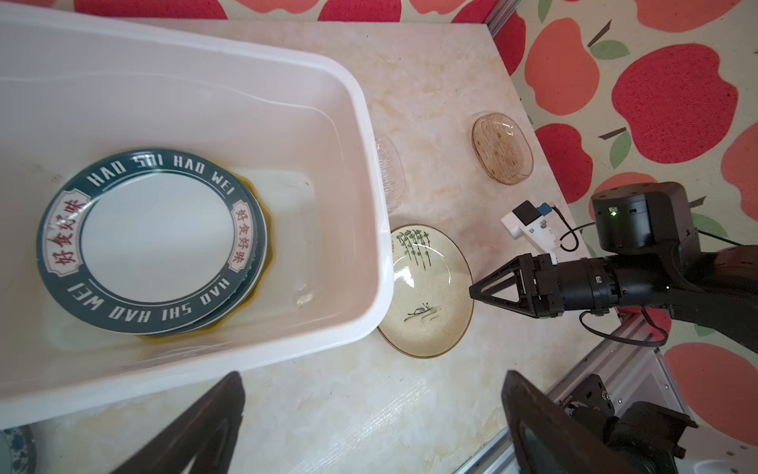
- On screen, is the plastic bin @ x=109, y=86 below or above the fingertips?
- above
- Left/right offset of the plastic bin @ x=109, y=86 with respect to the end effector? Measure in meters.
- left 0.217 m
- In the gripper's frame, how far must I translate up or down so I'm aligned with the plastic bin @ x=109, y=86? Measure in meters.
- up 0.090 m
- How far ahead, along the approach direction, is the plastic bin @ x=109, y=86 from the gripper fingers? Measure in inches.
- approx. 7.4 in
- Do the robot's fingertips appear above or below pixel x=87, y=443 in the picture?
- above
